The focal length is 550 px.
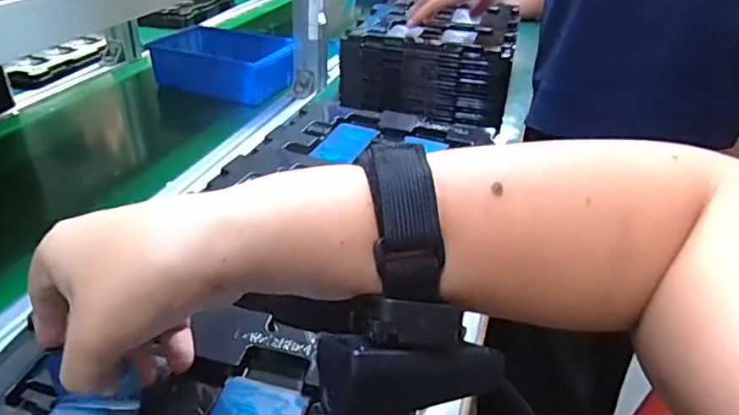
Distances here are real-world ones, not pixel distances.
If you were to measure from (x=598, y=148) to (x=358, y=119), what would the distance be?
37.7 cm

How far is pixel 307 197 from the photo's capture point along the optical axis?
20.6cm

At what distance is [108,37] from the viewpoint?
89.2 cm

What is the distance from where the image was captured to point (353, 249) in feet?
0.687

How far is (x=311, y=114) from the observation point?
595mm

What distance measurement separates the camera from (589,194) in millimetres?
218

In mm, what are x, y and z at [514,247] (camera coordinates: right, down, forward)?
(55, 15, 217)

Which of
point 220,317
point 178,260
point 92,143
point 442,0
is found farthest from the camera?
point 92,143

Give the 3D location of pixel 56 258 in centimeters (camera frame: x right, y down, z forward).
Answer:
(-12.8, 2.1, 21.7)

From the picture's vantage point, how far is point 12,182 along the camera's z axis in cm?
77.1

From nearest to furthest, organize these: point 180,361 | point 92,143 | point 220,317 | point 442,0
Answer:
point 180,361, point 220,317, point 442,0, point 92,143

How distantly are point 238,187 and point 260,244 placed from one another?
2.4 centimetres

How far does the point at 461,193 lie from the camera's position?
8.47 inches

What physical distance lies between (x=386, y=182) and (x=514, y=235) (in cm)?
5.3

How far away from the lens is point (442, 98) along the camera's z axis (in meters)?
0.732

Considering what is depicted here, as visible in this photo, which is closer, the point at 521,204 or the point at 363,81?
the point at 521,204

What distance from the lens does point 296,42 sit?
78.8cm

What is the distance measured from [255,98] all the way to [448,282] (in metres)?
0.615

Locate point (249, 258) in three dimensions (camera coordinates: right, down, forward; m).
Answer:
(-0.045, 0.019, 0.203)

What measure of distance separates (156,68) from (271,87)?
18.1 cm

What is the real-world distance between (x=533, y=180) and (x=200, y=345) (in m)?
0.188

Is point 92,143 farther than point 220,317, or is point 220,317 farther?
point 92,143

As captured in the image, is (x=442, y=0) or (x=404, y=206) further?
(x=442, y=0)
